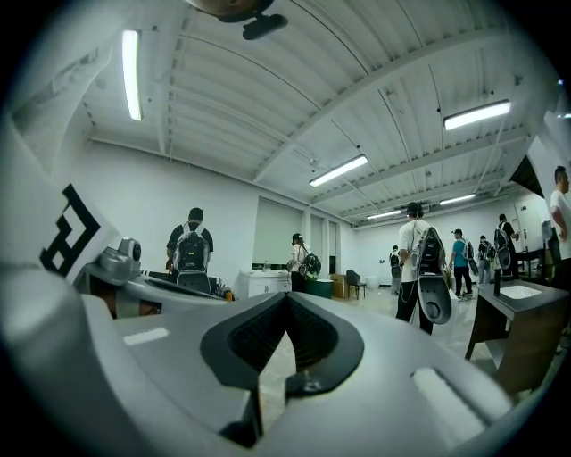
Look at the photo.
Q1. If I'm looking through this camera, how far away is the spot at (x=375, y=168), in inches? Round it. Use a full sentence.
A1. Relative to the camera, the spot at (x=375, y=168) sits at a depth of 91 inches.

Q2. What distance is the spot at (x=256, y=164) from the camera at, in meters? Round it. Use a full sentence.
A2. The camera is separated from the spot at (x=256, y=164) by 2.51 meters.

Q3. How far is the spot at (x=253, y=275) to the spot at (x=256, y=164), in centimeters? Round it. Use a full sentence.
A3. In the real scene, the spot at (x=253, y=275) and the spot at (x=256, y=164) are separated by 209 centimeters, point to point.

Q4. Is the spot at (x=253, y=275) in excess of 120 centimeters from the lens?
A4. Yes.

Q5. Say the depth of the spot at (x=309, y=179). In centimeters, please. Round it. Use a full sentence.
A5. The camera is separated from the spot at (x=309, y=179) by 297 centimeters.

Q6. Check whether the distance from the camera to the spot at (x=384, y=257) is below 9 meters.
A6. Yes.

